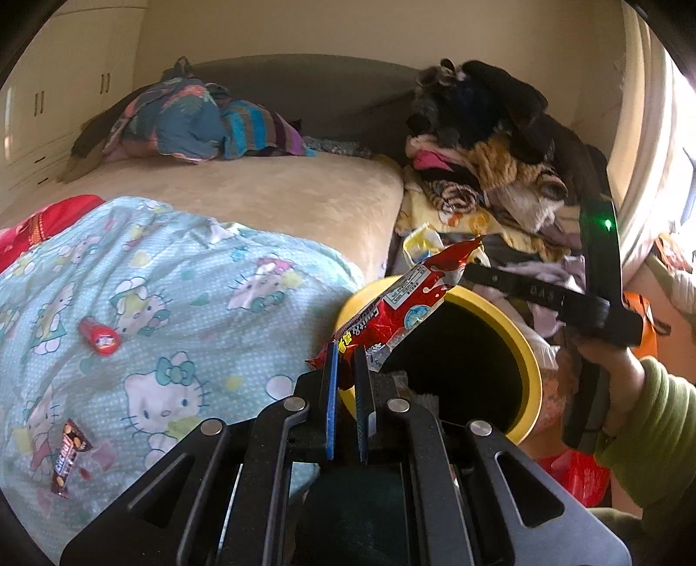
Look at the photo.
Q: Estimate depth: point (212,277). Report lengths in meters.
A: 0.323 meters, roughly.
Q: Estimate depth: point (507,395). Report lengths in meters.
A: 0.288 meters, roughly.
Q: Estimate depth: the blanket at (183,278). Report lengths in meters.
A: 0.310 meters, roughly.
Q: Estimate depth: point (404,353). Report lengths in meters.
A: 0.447 meters, roughly.
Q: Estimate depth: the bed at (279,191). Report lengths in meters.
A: 0.675 meters, roughly.
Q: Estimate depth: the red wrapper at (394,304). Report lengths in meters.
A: 0.129 meters, roughly.
